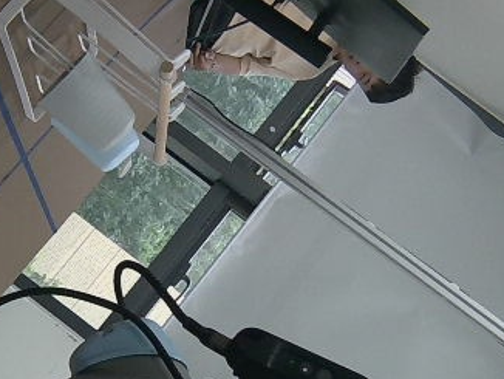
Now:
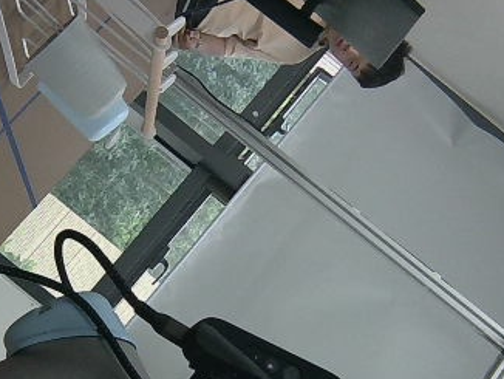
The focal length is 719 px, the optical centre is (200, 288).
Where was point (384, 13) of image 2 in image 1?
[390, 32]
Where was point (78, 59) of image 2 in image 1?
[88, 96]
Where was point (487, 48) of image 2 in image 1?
[502, 55]
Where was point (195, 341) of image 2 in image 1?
moved
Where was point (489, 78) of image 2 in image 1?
out of view
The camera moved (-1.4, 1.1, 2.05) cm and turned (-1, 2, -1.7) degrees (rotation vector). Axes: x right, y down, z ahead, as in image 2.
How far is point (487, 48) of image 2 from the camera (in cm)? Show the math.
Match in image 1: (502, 55)
Lens distortion: small
With the camera's turn undone = (502, 55) rotated by (1, -2, 1.7) degrees = (481, 53)
Disparity in x = 481 - 487 = -6 px, too small to triangulate
Depth by eye ≈ 268.6 cm
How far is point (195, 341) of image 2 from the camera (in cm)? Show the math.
Match in image 1: it moved, so can't triangulate
Depth by eye ≈ 36.7 cm
